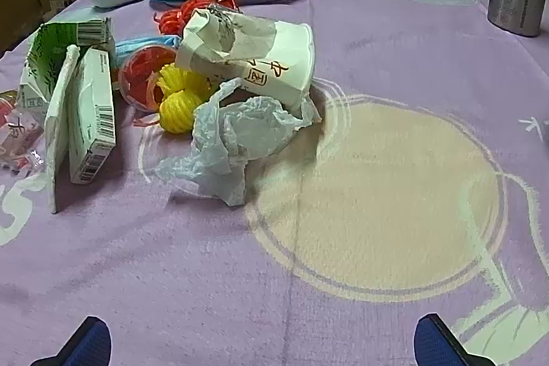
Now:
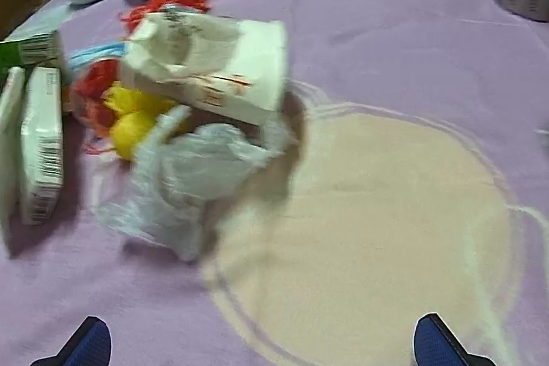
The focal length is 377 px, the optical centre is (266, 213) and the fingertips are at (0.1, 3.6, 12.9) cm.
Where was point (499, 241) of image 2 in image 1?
[488, 197]
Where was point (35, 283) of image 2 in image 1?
[83, 231]
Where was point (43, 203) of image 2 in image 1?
[94, 162]
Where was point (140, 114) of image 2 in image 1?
[187, 92]
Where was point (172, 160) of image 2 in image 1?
[229, 117]
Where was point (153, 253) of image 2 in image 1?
[200, 203]
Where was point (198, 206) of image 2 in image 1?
[245, 159]
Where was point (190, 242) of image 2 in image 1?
[238, 188]
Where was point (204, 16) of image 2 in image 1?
[243, 16]
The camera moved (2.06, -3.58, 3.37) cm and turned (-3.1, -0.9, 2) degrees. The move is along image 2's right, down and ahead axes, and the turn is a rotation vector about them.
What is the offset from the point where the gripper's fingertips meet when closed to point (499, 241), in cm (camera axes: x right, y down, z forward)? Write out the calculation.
In image 1: (488, 197)
Lens distortion: too large to triangulate
Estimated depth ~ 15.1 cm
Right of the camera ~ 10.8 cm
Down from the camera ~ 1.3 cm
Offset = (right, down, depth) - fingertips = (10.8, 1.3, 15.1) - (0.1, 3.6, 12.9) = (10.7, -2.3, 2.2) cm
Is that point where the fingertips would close? no
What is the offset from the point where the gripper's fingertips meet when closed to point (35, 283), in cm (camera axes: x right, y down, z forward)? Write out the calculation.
In image 1: (83, 231)
Lens distortion: too large to triangulate
Estimated depth ~ 18.0 cm
Right of the camera ~ -12.9 cm
Down from the camera ~ 3.9 cm
Offset = (right, down, depth) - fingertips = (-12.9, 3.9, 18.0) - (0.1, 3.6, 12.9) = (-13.0, 0.3, 5.1) cm
Is that point where the fingertips would close? no
